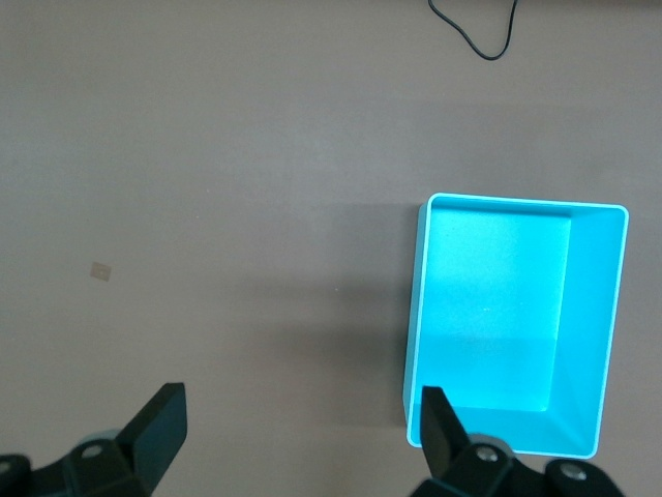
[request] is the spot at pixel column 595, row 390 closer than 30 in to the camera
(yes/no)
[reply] Yes.
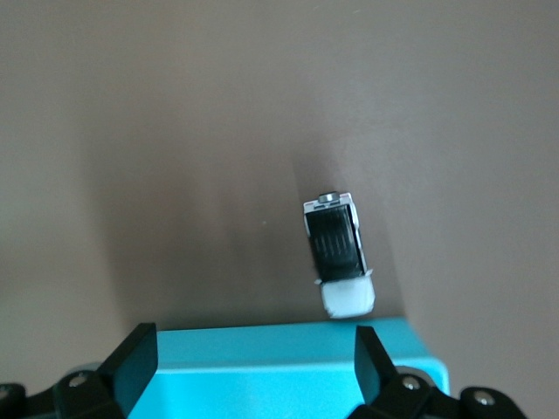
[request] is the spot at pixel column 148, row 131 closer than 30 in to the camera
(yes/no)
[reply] Yes.
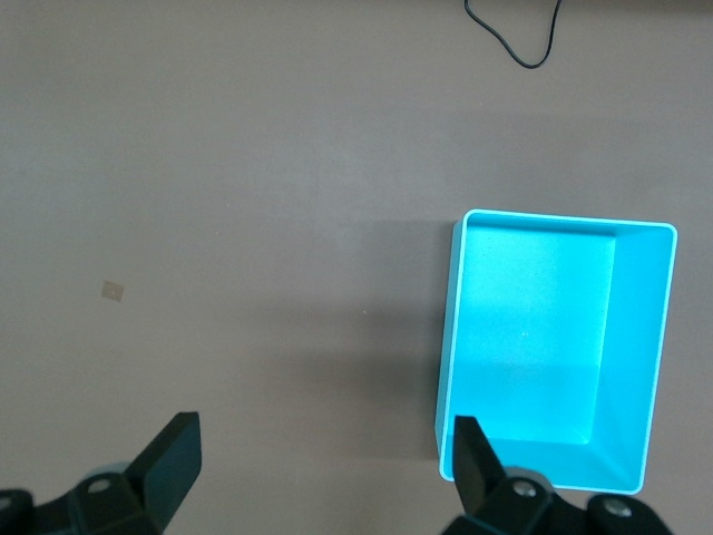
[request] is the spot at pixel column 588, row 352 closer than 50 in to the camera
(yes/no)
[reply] Yes.
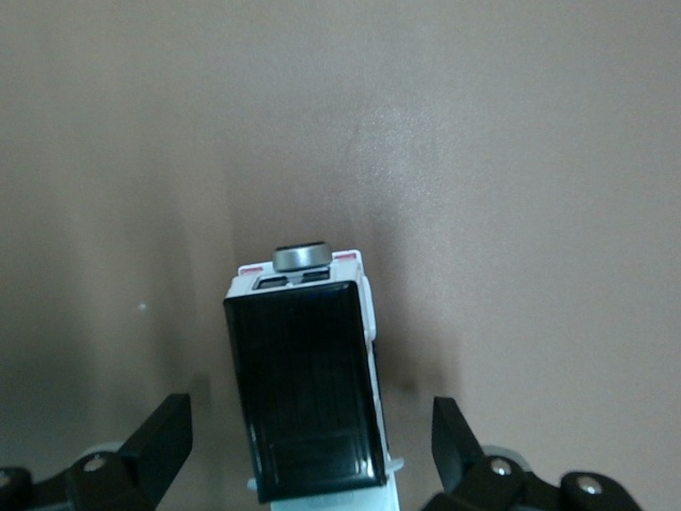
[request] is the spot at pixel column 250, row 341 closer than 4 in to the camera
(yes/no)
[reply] No.
